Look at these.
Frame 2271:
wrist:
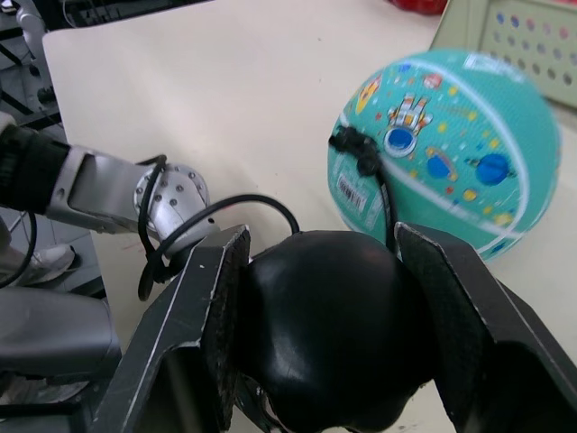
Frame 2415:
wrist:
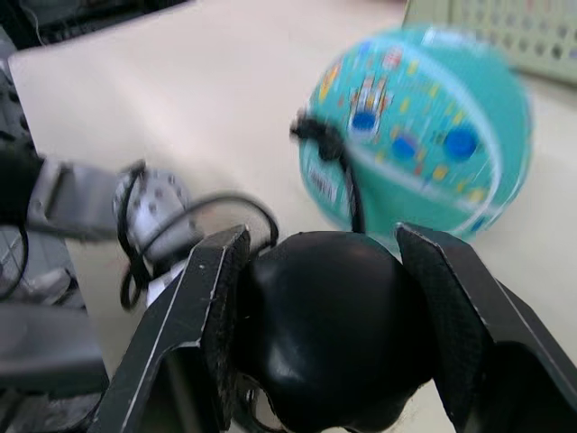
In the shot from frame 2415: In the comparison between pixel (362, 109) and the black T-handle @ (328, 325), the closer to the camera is the black T-handle @ (328, 325).
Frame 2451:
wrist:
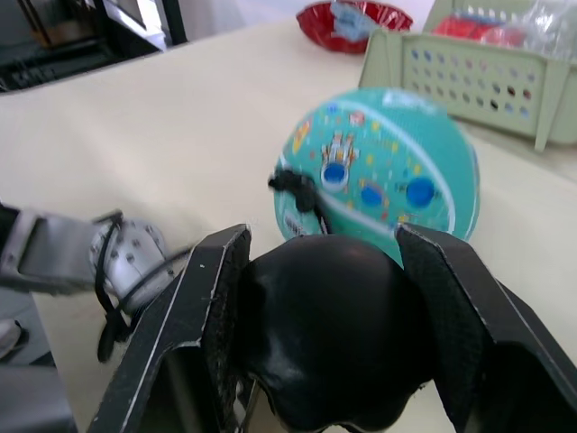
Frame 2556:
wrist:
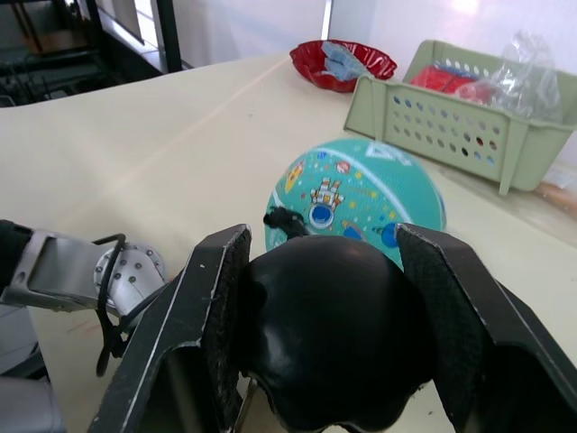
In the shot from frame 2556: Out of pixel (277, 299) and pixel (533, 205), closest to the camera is pixel (277, 299).
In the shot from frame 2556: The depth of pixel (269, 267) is 82 mm.
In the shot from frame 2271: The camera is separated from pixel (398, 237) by 95 mm.
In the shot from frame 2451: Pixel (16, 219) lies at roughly 261 mm from the camera.
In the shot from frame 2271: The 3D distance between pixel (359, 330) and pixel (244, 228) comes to 39 mm.
